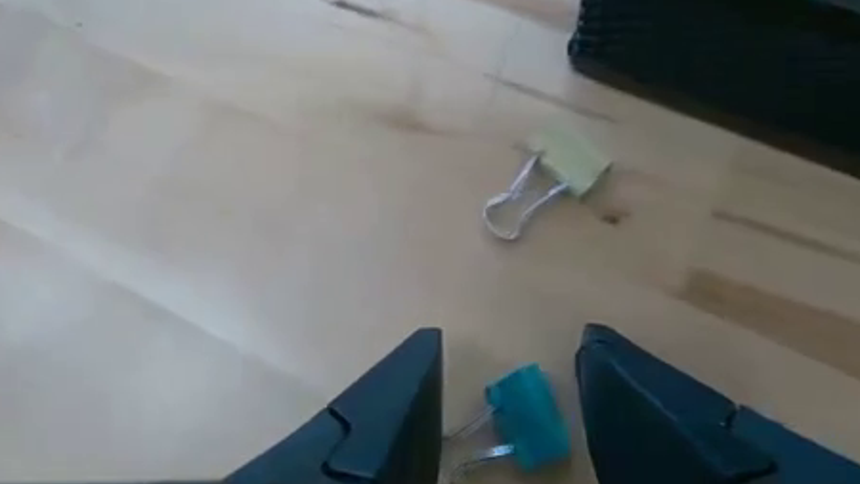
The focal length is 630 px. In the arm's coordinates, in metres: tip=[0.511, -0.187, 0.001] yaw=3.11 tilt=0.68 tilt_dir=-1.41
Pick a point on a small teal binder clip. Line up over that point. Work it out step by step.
Small teal binder clip: at (526, 419)
Going straight down, the gripper lands at: (521, 356)
Gap right in the image: about 0.001 m
Gap up in the image: about -0.011 m
Image right, in the arm's axes = (cos(yaw), sin(yaw)) = (cos(3.11), sin(3.11)) = (-1.000, 0.032)
Image up, in the arm's axes = (-sin(yaw), cos(yaw)) = (-0.032, -1.000)
Move = gap right * image right + gap up * image up = 0.001 * (-1.000, 0.032) + (-0.011) * (-0.032, -1.000) = (-0.001, 0.011) m
Target = tip + move = (0.511, -0.187) + (-0.001, 0.011) = (0.510, -0.176) m
Length of the move = sqrt((-0.001)^2 + 0.011^2) = 0.011 m
Lined up before moving (within 0.02 m)? 0.011 < 0.02, so yes
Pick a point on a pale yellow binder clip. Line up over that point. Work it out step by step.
Pale yellow binder clip: at (549, 180)
Going straight down, the gripper lands at: (521, 356)
Gap right in the image: about 0.007 m
Gap up in the image: about 0.032 m
Image right, in the arm's axes = (cos(yaw), sin(yaw)) = (cos(3.11), sin(3.11)) = (-1.000, 0.032)
Image up, in the arm's axes = (-sin(yaw), cos(yaw)) = (-0.032, -1.000)
Move = gap right * image right + gap up * image up = 0.007 * (-1.000, 0.032) + 0.032 * (-0.032, -1.000) = (-0.008, -0.032) m
Target = tip + move = (0.511, -0.187) + (-0.008, -0.032) = (0.503, -0.219) m
Length of the move = sqrt((-0.008)^2 + (-0.032)^2) = 0.033 m
Lined up before moving (within 0.02 m)? 0.033 >= 0.02, so no
